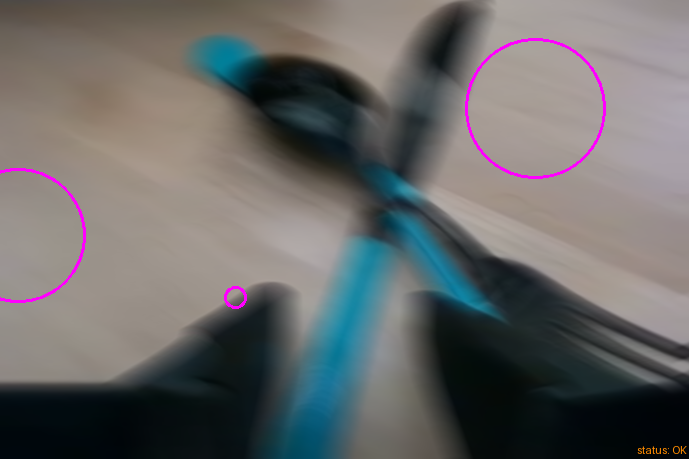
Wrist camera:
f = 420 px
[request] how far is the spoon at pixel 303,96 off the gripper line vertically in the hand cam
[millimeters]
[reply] 47 millimetres up in the tool frame.
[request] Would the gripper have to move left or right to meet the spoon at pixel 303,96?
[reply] My answer: left.
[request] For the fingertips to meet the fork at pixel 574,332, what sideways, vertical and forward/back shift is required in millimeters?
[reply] Travel 61 millimetres right, 12 millimetres down and 3 millimetres forward.
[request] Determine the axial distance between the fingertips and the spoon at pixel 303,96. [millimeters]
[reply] Close to 58 millimetres.
